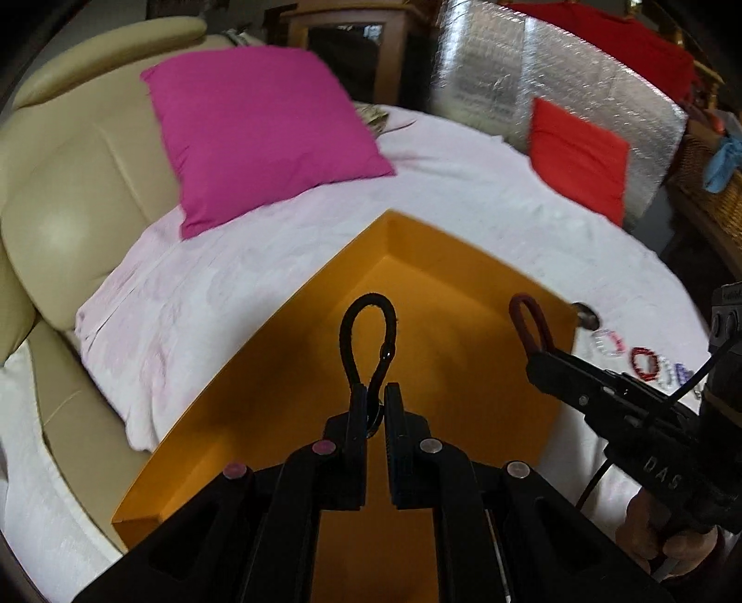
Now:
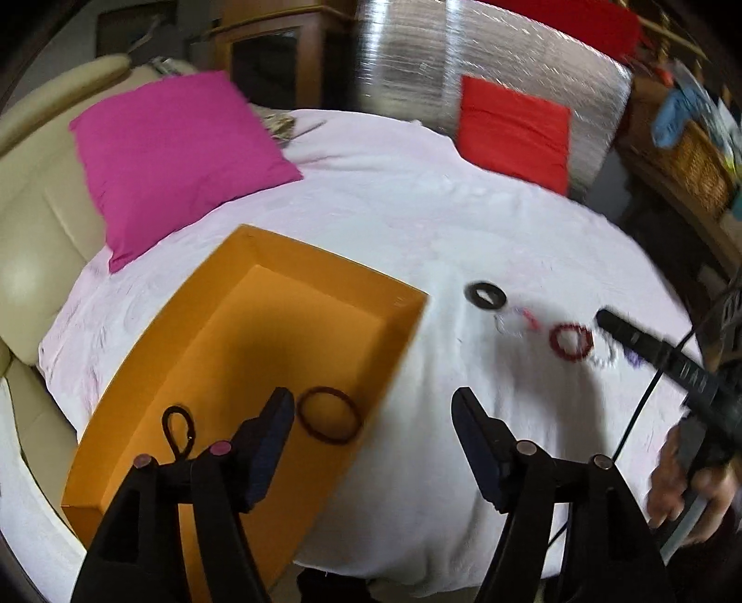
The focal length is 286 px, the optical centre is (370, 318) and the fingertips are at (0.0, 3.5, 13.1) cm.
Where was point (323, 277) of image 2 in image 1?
[474, 276]
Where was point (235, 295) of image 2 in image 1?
[362, 286]
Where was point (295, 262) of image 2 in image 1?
[445, 256]
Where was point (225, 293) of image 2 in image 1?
[354, 283]
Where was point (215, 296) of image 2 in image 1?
[346, 285]
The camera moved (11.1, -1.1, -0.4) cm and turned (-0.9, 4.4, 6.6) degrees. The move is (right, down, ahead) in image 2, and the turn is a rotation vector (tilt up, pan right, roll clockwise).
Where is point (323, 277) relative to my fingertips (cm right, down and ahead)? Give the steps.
Same point in image 1: (474, 276)
Lens distortion: small
Without the rotation = (474, 276) rotated by (0.9, -4.4, -6.6) degrees = (444, 262)
Shift in x = 444 - 323 = 121 px
Pixels from centre = 444 - 370 = 74 px
Depth = (focal length · move right - pixels from centre · move ahead) / shift = (286 · 11.1 - 74 · (-0.4)) / 121 = (3174.6 - (-29.6)) / 121 = 3204.2 / 121 = 26.5 cm
Right of the camera = (x - centre x) · depth / focal length = (323 - 370) · 26.5 / 286 = -4.4 cm
Down from the camera = (y - centre y) · depth / focal length = (277 - 318) · 26.5 / 286 = -3.8 cm
From the fingertips = (right, down, depth) - fingertips = (-4.4, -3.8, 26.5) - (0.0, 3.5, 13.1) = (-4.4, -7.3, 13.4) cm
Would closing now pinch that exact spot? no
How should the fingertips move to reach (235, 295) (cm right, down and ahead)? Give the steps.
Same point in image 1: (362, 286)
Lens distortion: too large to triangulate
Depth by eye ≈ 27.1 cm
Right of the camera ≈ -13.9 cm
Down from the camera ≈ -2.4 cm
From the fingertips = (right, down, depth) - fingertips = (-13.9, -2.4, 27.1) - (0.0, 3.5, 13.1) = (-13.9, -5.9, 14.0) cm
Would closing now pinch that exact spot? no
